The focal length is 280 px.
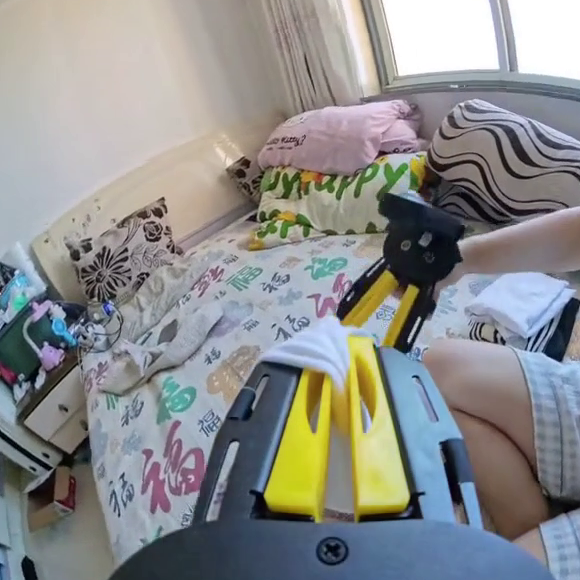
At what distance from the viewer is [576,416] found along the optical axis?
23.6 centimetres

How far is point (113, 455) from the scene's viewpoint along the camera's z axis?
2.306ft

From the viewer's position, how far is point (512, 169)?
702 mm

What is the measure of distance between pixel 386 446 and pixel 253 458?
0.04m

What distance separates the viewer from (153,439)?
69.7 centimetres

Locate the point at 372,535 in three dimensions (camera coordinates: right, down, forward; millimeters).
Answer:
(14, 48, 40)

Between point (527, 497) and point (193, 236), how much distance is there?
2088mm

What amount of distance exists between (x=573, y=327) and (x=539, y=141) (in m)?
0.63

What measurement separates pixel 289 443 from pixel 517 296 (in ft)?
2.33

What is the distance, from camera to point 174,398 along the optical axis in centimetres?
78.9

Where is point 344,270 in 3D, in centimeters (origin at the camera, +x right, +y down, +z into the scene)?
(19.6, -7.3, 101.0)

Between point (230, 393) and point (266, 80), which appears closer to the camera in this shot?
point (230, 393)

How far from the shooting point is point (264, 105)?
2.02 meters

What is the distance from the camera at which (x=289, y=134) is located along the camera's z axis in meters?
1.47

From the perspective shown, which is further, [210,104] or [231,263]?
[210,104]

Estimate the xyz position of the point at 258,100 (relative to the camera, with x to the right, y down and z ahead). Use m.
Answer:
(-0.302, -1.502, 1.986)

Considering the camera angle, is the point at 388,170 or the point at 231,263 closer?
the point at 388,170

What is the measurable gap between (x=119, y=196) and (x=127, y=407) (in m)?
1.39

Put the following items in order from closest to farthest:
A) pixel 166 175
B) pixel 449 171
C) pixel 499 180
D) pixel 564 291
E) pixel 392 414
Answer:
pixel 392 414
pixel 564 291
pixel 499 180
pixel 449 171
pixel 166 175

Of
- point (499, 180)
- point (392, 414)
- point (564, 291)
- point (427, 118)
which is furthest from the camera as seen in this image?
point (427, 118)

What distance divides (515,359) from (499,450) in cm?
15.5

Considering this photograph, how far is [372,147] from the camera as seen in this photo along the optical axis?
1.19m

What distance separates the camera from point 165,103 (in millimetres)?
1642
